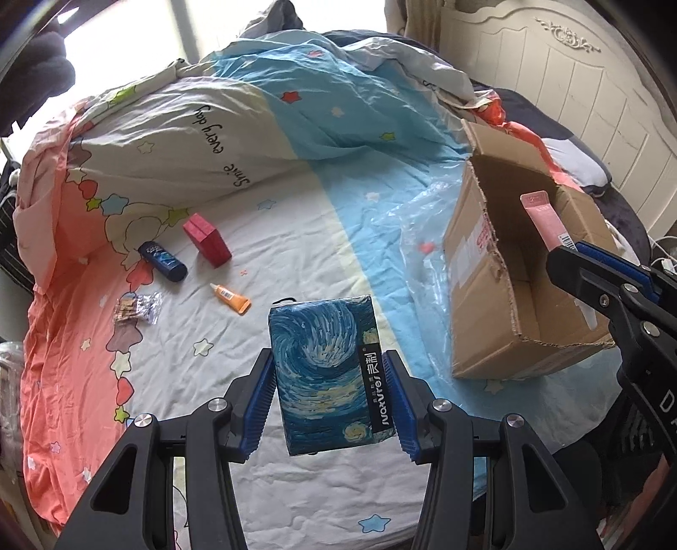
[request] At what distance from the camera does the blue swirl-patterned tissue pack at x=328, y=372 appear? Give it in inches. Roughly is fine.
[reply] 4
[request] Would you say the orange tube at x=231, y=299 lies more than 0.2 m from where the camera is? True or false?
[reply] true
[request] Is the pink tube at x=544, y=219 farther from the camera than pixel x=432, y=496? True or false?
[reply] true
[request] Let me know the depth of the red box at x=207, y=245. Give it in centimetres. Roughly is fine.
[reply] 36
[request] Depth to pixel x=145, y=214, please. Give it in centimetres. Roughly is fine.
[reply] 45
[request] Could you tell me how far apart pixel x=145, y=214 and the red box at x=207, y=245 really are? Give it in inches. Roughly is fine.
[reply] 10
